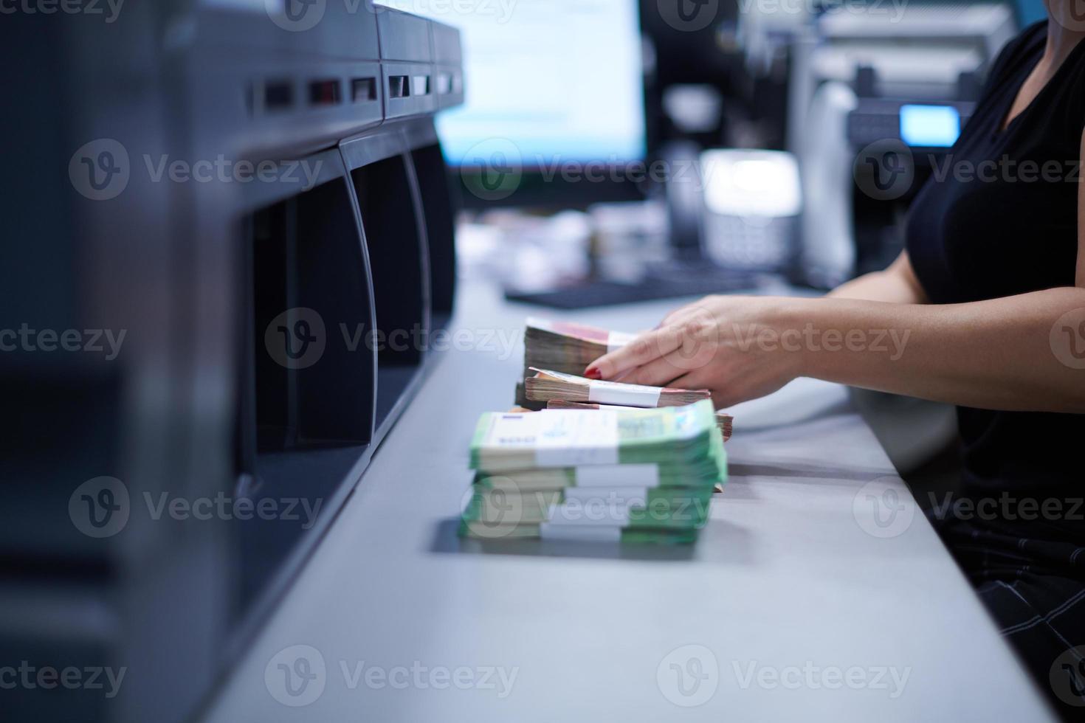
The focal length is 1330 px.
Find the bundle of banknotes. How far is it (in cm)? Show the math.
Pixel: (595, 474)
Endpoints: (473, 482), (725, 465)
Span in the image = √((725 - 473)² + (482 - 465)²) = 253 px
Physical span ≈ 14.6 cm
Depth = focal length · physical span / span in the image = 1330 · 14.6 / 253 = 76.8 cm
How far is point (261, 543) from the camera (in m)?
0.733
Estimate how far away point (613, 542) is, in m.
0.773
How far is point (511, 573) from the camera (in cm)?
74.4
